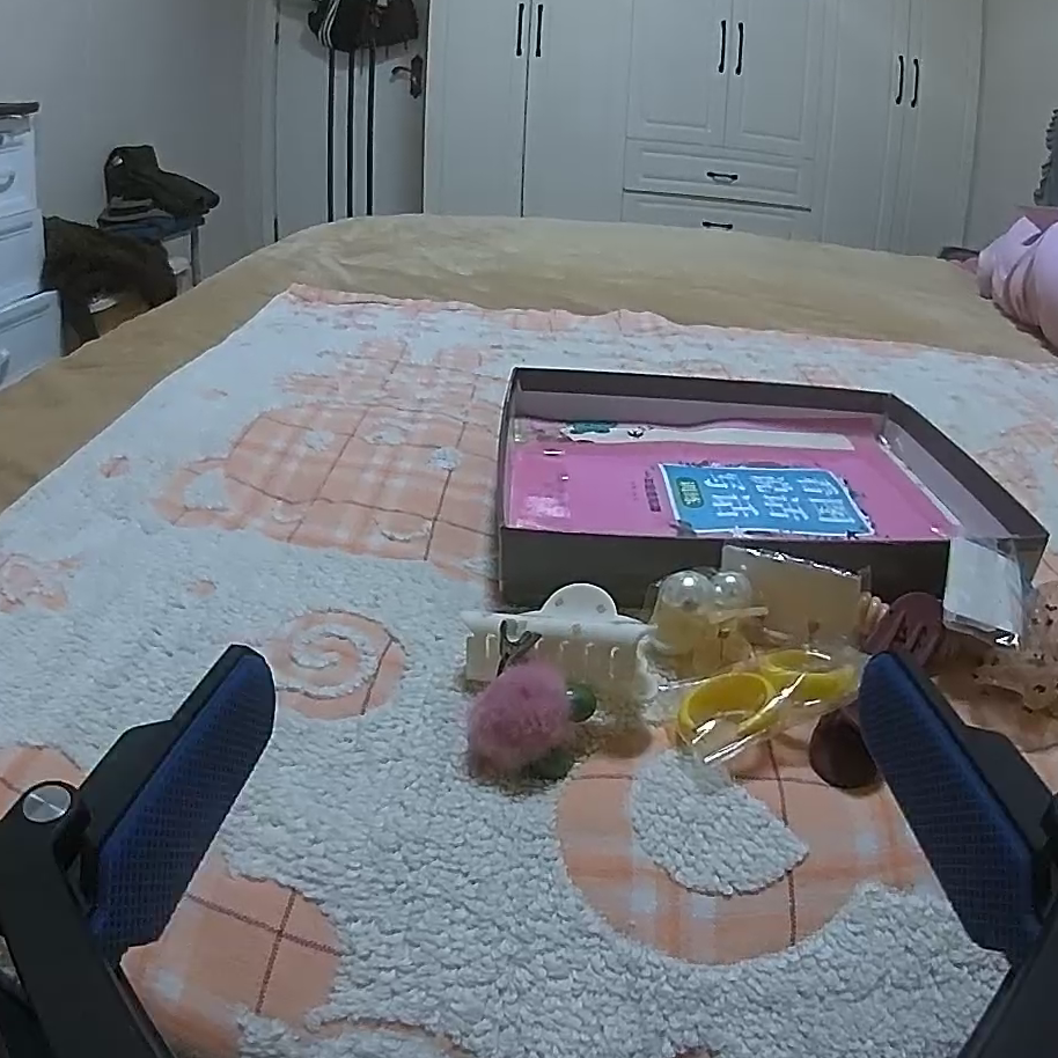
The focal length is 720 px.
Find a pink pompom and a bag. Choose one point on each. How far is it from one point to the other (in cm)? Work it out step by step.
Pink pompom: at (519, 714), depth: about 22.1 cm
Bag: at (390, 9), depth: about 274.2 cm
Offset in the image plane: about 229.5 cm
Depth offset = 274.2 - 22.1 = 252.1 cm
Straight-line distance = sqrt(offset in the image plane^2 + depth offset^2) = sqrt(229.5^2 + 252.1^2) = 340.9 cm
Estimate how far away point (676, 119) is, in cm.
257.5
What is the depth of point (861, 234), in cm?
275.8
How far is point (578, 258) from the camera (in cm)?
120.4
